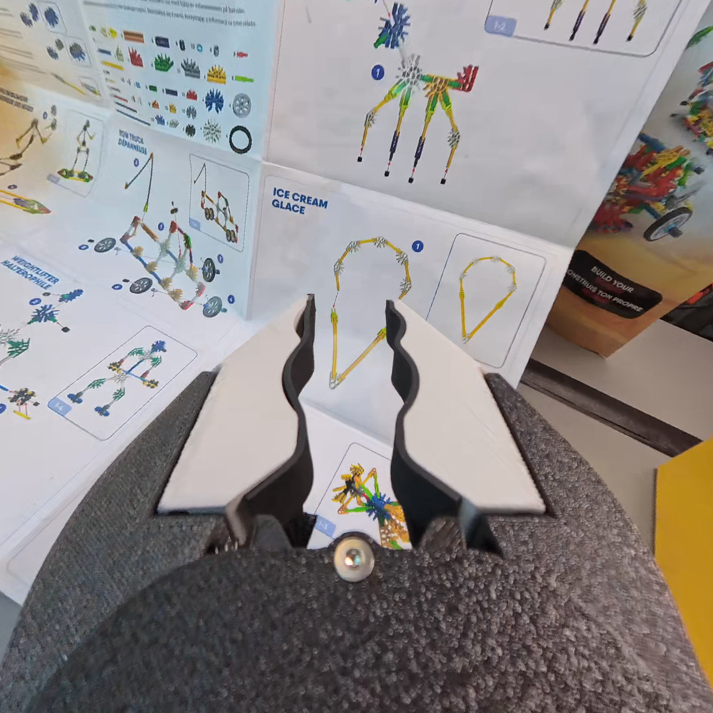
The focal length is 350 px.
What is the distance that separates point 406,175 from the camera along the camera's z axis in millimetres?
189

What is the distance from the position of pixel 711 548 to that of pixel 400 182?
0.26m

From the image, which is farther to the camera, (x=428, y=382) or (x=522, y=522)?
(x=428, y=382)

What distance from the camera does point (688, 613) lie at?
18.4cm

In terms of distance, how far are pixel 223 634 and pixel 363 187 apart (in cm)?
20.5

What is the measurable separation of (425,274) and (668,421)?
25.3cm

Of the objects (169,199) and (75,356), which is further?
(169,199)

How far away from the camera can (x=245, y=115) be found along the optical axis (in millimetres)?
207

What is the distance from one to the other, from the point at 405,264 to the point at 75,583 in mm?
190

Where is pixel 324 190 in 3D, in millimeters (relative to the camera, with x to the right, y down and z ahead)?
(-20, -103, 205)

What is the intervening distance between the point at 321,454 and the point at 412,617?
160mm

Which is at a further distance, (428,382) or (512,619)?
(428,382)

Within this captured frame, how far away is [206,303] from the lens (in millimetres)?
256

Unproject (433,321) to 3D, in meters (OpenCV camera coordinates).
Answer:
(0.046, -0.023, 0.207)

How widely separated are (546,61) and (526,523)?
0.640ft

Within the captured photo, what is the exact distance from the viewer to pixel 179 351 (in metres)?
0.23

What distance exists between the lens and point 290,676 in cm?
4.3

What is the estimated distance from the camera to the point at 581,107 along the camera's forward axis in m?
0.15

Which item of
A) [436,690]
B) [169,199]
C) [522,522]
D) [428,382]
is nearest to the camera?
[436,690]

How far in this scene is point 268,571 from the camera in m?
0.05

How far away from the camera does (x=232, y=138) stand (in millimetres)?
219

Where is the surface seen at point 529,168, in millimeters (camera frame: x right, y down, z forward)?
(87, -96, 170)

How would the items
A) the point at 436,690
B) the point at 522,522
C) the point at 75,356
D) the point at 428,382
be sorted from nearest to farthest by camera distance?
the point at 436,690
the point at 522,522
the point at 428,382
the point at 75,356
